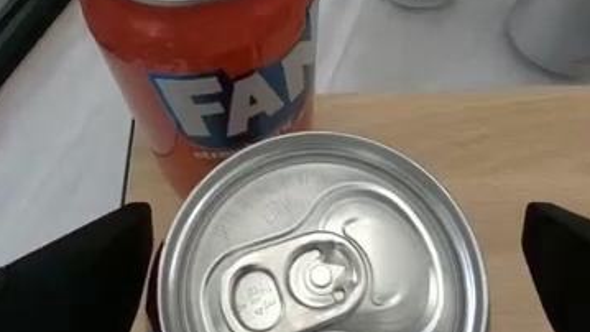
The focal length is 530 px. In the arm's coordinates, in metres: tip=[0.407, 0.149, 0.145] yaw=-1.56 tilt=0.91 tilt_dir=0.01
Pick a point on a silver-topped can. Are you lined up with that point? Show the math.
Silver-topped can: pixel (319, 283)
Where the gripper would land if it went straight down: (333, 224)
Gap right in the image ~ -0.004 m
Gap up in the image ~ -0.016 m
Image right, in the arm's axes = (cos(yaw), sin(yaw)) = (cos(-1.56), sin(-1.56)) = (0.011, -1.000)
Image up, in the arm's axes = (-sin(yaw), cos(yaw)) = (1.000, 0.011)
Move = gap right * image right + gap up * image up = -0.004 * (0.011, -1.000) + (-0.016) * (1.000, 0.011) = (-0.016, 0.004) m
Goal = tip + move = (0.407, 0.149) + (-0.016, 0.004) = (0.391, 0.153) m
Length of the move = sqrt((-0.016)**2 + 0.004**2) = 0.016 m
Lined up (within 0.02 m)? 0.016 < 0.02, so yes
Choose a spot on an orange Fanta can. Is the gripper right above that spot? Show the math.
Orange Fanta can: pixel (198, 12)
Where the gripper would land if it went straight down: (333, 224)
Gap right in the image ~ -0.029 m
Gap up in the image ~ 0.047 m
Image right, in the arm's axes = (cos(yaw), sin(yaw)) = (cos(-1.56), sin(-1.56)) = (0.011, -1.000)
Image up, in the arm's axes = (-sin(yaw), cos(yaw)) = (1.000, 0.011)
Move = gap right * image right + gap up * image up = -0.029 * (0.011, -1.000) + 0.047 * (1.000, 0.011) = (0.047, 0.030) m
Goal = tip + move = (0.407, 0.149) + (0.047, 0.030) = (0.454, 0.179) m
Length of the move = sqrt(0.047**2 + 0.030**2) = 0.056 m
Lined up (within 0.02 m)? 0.056 >= 0.02, so no
